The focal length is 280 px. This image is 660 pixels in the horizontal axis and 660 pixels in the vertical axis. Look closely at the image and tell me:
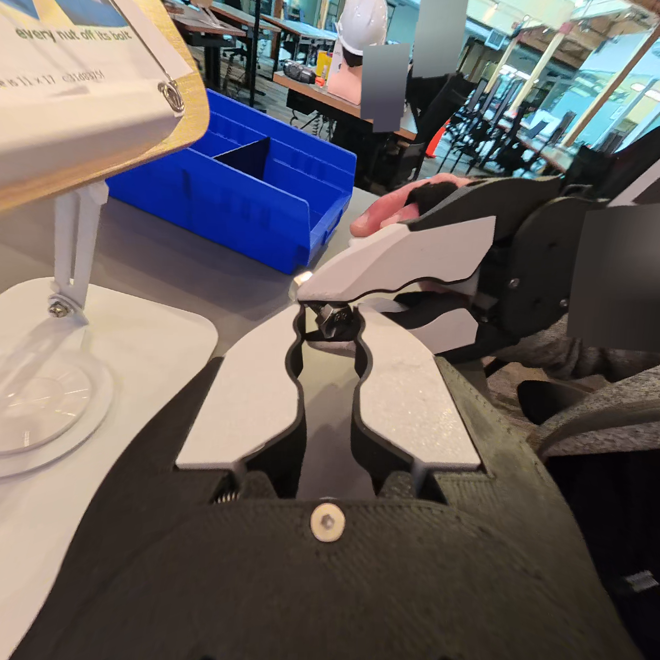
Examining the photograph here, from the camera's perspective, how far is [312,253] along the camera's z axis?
1.083ft

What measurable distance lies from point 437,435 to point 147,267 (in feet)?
1.06

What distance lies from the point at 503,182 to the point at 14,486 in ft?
0.96

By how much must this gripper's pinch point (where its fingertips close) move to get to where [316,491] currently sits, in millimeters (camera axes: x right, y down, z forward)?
(-10, 127, 59)

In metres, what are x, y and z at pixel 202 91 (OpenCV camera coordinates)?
(-0.082, -0.153, 0.178)

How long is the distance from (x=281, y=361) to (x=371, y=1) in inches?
68.30

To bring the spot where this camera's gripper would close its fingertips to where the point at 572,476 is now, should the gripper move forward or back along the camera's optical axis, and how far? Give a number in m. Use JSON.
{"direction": "forward", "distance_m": 0.111}

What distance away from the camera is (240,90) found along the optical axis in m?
3.56

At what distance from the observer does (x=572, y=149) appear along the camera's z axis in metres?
4.40

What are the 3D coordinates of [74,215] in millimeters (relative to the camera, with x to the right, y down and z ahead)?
(-145, -65, 157)

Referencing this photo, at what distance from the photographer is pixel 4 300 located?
22.1cm

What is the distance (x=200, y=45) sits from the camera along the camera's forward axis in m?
2.42

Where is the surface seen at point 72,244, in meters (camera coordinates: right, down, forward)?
(-0.162, -0.054, 0.174)

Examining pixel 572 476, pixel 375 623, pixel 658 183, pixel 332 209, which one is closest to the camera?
pixel 375 623

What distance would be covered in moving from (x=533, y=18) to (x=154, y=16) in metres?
7.48

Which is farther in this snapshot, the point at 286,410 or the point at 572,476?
the point at 572,476

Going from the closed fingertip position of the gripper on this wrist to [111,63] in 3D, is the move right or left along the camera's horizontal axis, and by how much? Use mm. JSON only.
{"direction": "left", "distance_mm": 98}

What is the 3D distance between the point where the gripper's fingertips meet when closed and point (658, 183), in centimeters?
71.4

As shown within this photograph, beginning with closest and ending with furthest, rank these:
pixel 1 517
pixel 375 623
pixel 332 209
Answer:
1. pixel 375 623
2. pixel 1 517
3. pixel 332 209

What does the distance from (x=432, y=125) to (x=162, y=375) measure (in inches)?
85.35

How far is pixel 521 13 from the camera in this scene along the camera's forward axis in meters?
4.59

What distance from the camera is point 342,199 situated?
421mm

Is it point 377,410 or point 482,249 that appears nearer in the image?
point 377,410

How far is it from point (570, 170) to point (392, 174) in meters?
1.35

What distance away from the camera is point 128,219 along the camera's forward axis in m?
0.33

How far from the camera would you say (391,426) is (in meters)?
0.07
